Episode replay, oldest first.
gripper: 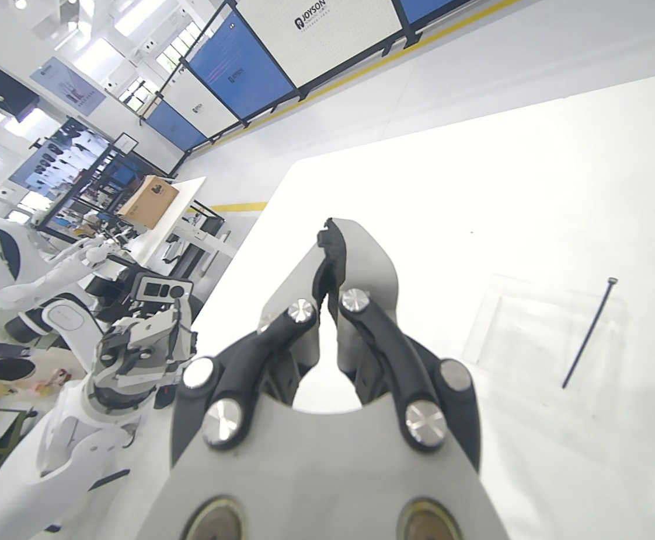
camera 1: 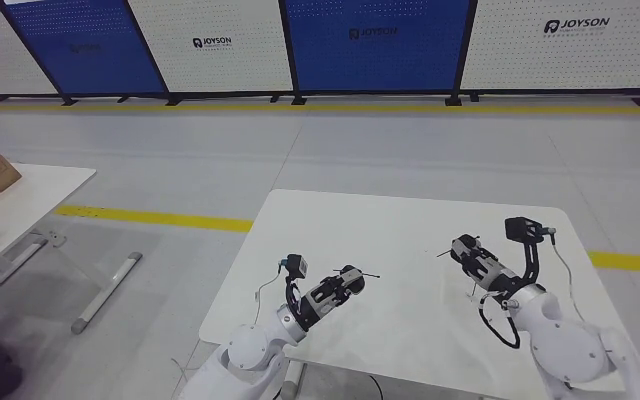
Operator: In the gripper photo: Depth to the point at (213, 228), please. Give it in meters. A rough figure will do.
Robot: 2.7 m or so.
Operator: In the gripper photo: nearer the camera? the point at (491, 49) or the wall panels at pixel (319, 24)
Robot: The point at (491, 49), it seems.
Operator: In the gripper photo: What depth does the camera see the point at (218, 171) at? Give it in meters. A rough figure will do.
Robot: 3.6 m.
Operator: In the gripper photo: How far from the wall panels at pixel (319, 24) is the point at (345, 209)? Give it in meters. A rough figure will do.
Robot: Straight line: 2.5 m.
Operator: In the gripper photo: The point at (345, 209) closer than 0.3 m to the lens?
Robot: No.
